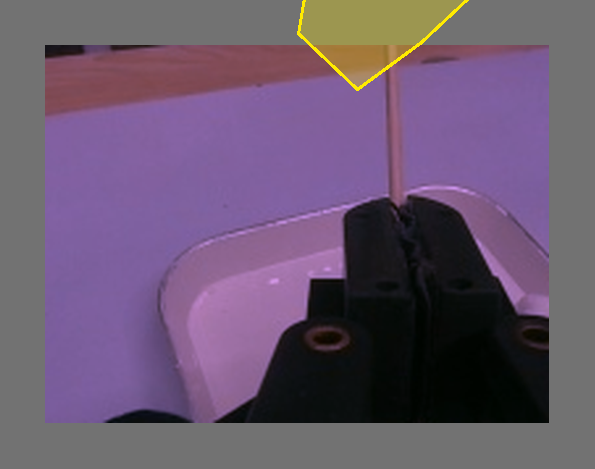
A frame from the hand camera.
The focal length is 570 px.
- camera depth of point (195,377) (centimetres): 19
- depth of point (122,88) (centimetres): 36
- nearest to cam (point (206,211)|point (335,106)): point (206,211)
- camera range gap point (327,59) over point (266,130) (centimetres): 10
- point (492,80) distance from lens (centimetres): 36
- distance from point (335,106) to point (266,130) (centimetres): 5
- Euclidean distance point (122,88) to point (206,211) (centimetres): 15
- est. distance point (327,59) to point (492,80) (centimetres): 12
